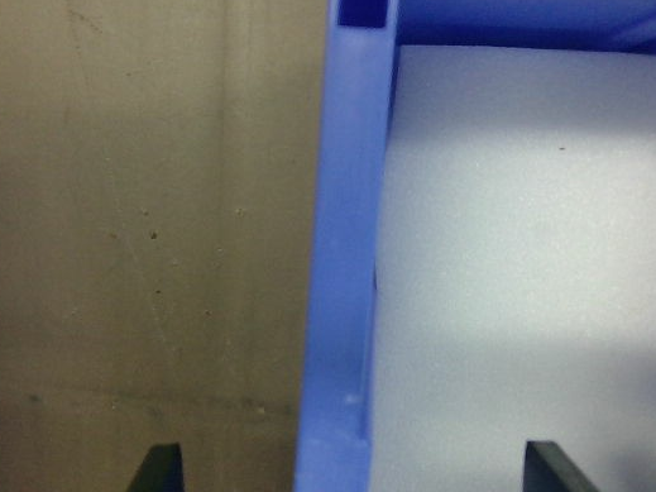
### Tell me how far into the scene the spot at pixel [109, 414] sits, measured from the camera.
The depth is 27 cm.

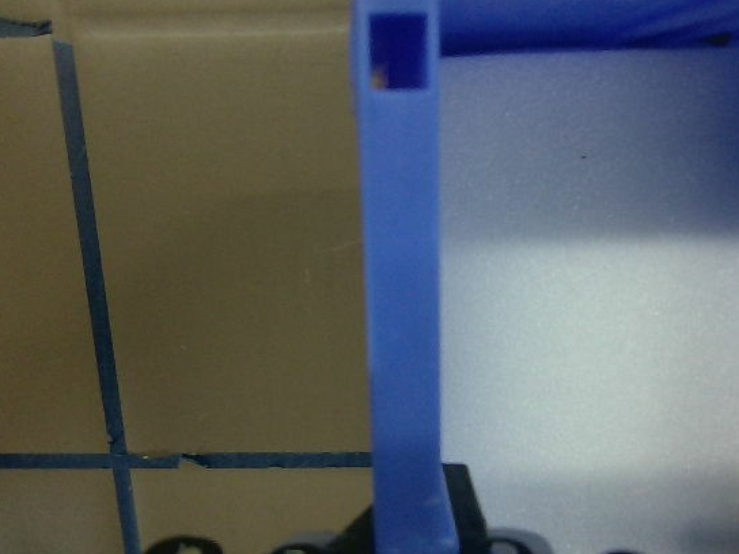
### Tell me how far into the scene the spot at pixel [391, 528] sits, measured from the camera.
The depth is 11 cm.

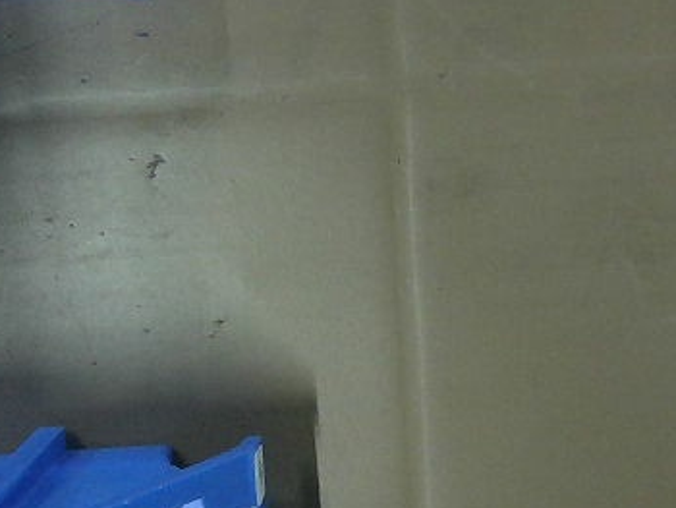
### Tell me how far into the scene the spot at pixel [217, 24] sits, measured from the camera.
The depth is 42 cm.

